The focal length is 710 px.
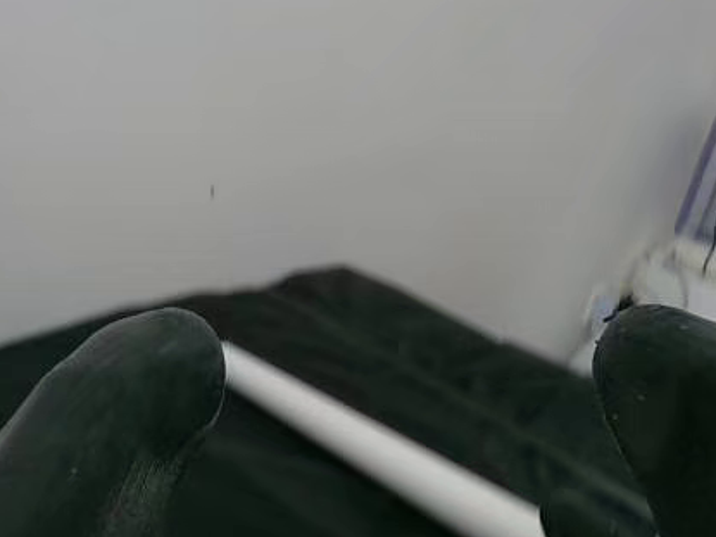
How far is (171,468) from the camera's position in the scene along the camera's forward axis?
0.07 metres

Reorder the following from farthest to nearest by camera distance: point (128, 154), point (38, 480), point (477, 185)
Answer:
point (477, 185), point (128, 154), point (38, 480)

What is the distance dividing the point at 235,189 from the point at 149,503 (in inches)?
22.21

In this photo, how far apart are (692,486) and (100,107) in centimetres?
50.6

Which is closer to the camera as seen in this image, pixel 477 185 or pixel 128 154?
pixel 128 154

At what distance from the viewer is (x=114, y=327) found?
0.09m

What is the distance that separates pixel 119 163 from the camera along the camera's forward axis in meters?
0.53

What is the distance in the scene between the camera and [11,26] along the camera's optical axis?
1.466ft

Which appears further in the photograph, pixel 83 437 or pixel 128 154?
pixel 128 154

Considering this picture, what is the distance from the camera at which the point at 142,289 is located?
58.0cm

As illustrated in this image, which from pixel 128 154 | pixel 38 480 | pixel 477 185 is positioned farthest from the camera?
pixel 477 185

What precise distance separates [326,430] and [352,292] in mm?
261

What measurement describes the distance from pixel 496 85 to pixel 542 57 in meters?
0.09

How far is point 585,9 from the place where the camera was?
0.90m

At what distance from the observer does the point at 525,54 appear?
853mm

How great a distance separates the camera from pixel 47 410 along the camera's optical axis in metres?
0.07

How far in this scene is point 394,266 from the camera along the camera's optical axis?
81.5cm

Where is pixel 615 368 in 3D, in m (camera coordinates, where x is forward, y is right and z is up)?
(0.092, 0.034, -0.013)

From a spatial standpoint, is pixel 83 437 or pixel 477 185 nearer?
pixel 83 437

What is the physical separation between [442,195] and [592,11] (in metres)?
0.33

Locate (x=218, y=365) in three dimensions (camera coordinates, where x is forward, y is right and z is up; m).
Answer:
(0.089, -0.018, -0.012)

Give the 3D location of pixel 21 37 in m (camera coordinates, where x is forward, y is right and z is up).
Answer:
(0.453, -0.222, 0.153)
